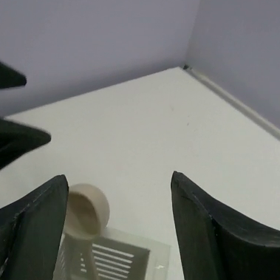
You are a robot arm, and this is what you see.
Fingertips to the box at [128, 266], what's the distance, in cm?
15.6
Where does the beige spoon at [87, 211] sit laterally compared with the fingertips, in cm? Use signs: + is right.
-2.7
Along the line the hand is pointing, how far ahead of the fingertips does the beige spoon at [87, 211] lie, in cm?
2.5
